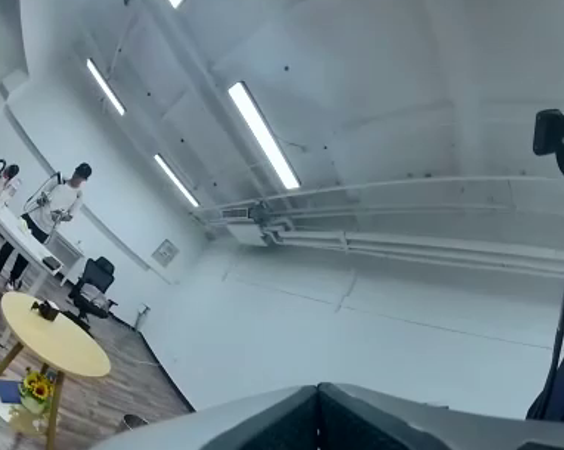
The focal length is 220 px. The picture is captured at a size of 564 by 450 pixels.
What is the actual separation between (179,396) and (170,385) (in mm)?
384

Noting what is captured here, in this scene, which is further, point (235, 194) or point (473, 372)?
point (235, 194)

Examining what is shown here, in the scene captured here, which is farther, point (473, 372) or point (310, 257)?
point (310, 257)

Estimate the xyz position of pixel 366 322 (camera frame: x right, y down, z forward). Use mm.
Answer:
(1051, 1218, 2458)

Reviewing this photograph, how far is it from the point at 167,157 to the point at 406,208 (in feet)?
16.78

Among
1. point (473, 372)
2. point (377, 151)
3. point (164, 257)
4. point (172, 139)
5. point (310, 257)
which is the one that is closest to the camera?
point (473, 372)

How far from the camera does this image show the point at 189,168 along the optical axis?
197.99 inches

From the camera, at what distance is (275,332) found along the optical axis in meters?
3.08

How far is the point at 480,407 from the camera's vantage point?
3.573 ft

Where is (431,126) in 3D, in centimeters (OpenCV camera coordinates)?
(176.6, -130.8, 231.1)

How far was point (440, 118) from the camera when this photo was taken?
2191 millimetres

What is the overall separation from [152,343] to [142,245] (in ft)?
8.12

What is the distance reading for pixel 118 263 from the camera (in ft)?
17.05

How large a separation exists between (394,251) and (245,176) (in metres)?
3.27

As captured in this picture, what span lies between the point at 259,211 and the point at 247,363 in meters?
2.73

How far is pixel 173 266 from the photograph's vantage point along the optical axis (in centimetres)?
606.4

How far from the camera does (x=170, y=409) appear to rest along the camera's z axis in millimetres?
2387

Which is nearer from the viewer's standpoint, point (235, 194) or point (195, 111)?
point (195, 111)

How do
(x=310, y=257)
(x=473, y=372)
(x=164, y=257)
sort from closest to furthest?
1. (x=473, y=372)
2. (x=310, y=257)
3. (x=164, y=257)

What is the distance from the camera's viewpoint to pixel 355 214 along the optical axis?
3411mm

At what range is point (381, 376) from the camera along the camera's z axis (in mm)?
1866

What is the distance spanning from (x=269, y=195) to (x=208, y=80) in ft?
7.25

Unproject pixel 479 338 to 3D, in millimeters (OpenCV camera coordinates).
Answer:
(2066, 1147, 1562)
